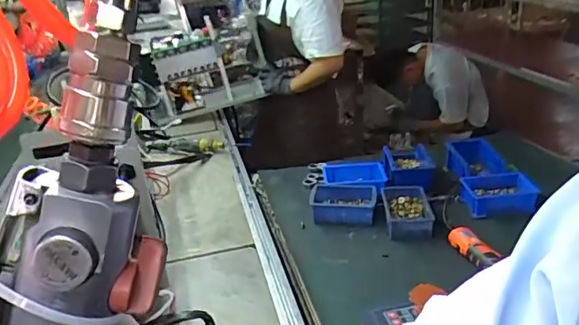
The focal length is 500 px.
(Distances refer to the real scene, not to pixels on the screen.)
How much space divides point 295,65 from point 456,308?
1.514 meters

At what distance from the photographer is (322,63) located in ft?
5.309

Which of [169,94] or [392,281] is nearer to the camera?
[392,281]

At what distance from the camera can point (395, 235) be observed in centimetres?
102.1

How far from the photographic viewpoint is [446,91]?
255.2cm

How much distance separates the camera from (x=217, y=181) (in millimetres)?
1391

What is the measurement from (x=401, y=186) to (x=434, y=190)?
0.291 ft

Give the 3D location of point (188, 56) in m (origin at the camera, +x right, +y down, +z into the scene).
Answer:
(-0.358, -0.378, 1.788)

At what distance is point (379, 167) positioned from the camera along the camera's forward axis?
124.0 centimetres

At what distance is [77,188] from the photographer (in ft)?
0.552

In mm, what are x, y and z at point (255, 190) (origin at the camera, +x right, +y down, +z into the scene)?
(-88, 74, 1322)

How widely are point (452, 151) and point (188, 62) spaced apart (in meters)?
0.981

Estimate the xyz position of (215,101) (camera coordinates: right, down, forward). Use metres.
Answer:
(-0.280, -0.232, 1.906)

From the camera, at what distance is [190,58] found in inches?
70.51

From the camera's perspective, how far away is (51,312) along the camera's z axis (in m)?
0.168

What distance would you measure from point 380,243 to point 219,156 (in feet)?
2.224

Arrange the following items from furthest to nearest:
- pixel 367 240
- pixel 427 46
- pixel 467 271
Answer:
1. pixel 427 46
2. pixel 367 240
3. pixel 467 271

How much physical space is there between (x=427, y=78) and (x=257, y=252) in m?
1.868

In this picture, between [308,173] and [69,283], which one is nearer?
[69,283]

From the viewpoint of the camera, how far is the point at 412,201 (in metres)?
1.121

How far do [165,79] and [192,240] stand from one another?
0.888m

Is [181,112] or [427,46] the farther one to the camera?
[427,46]

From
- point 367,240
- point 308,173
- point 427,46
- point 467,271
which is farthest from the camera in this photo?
point 427,46
